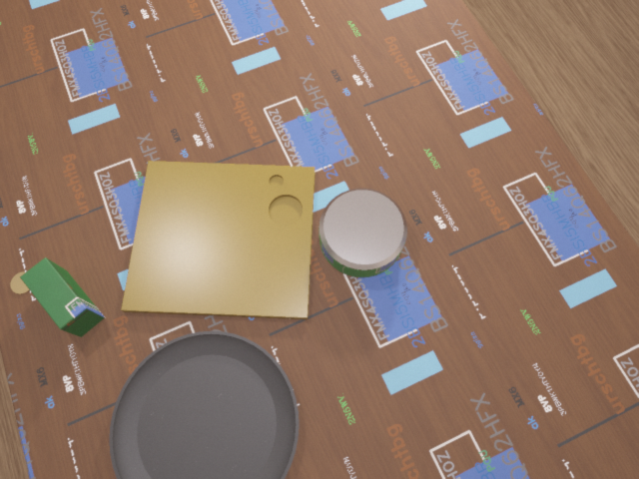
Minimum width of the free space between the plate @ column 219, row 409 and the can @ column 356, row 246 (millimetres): 104 millimetres
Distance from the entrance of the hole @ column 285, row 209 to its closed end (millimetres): 5 millimetres
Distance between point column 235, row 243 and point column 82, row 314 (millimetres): 152 millimetres
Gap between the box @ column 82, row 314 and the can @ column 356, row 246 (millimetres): 219 millimetres
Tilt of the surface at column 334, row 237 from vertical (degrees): 90 degrees
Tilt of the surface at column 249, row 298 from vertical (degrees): 90 degrees
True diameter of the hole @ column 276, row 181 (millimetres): 15 millimetres
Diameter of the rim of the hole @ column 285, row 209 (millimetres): 35 millimetres
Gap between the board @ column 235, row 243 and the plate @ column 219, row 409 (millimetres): 18 millimetres
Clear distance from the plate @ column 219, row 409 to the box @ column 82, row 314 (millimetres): 62 millimetres
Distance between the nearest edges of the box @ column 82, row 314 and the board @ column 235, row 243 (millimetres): 18 millimetres
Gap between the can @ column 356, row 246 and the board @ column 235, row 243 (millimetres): 7 millimetres
